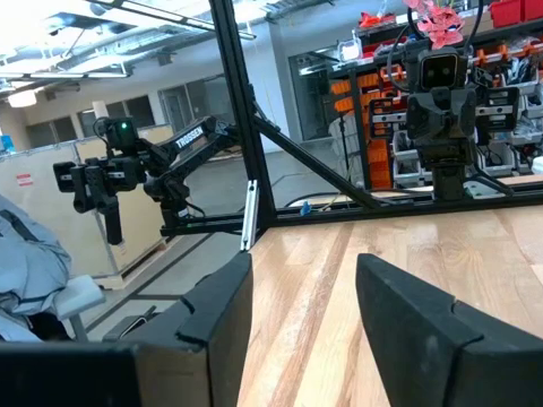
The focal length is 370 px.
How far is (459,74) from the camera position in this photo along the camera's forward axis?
0.49 metres

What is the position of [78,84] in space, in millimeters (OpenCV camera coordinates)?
(-2485, -1536, 4612)

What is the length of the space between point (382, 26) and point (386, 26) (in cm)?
4.0

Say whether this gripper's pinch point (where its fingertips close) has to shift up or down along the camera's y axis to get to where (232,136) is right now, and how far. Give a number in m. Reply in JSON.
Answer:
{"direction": "up", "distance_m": 0.171}

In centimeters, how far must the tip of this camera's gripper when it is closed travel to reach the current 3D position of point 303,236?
58.0

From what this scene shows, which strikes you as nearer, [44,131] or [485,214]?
[485,214]

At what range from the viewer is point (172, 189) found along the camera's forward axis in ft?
2.79

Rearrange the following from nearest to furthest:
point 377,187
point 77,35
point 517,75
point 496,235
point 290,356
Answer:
point 290,356, point 496,235, point 517,75, point 377,187, point 77,35

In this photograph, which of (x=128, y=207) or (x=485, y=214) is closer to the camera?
(x=485, y=214)

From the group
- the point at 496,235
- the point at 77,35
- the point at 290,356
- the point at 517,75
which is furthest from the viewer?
the point at 77,35

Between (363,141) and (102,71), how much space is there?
3693mm

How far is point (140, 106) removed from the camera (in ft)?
15.50

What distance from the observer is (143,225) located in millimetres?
3074

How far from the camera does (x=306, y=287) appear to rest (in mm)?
503

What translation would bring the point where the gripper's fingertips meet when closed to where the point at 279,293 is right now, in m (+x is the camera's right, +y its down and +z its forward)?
(0.002, 0.106, 0.393)

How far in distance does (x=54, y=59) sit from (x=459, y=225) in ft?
17.20

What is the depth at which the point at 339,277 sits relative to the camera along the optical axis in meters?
0.51

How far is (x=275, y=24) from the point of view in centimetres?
459.6

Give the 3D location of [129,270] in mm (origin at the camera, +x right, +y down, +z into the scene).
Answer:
(-1171, 555, 2970)

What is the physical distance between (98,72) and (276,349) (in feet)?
16.77

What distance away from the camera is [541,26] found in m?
1.79

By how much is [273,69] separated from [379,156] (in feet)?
8.64

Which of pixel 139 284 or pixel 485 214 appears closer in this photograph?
pixel 485 214

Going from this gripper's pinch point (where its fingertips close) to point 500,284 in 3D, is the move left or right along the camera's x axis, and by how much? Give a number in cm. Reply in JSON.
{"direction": "right", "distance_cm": 25.5}

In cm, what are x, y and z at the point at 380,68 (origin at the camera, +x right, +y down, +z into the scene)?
(70.2, -87.0, 234.0)

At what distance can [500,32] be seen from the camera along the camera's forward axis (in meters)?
1.82

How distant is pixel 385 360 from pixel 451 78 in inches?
20.15
